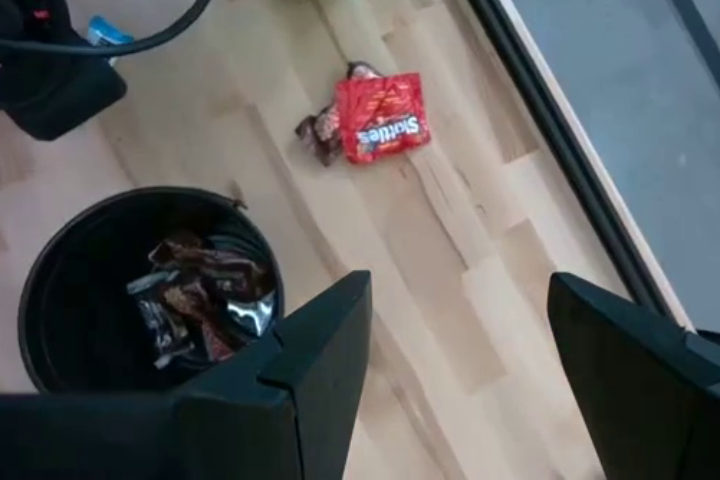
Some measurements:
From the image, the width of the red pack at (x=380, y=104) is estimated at 8cm.
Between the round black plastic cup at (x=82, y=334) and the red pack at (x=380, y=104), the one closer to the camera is the round black plastic cup.
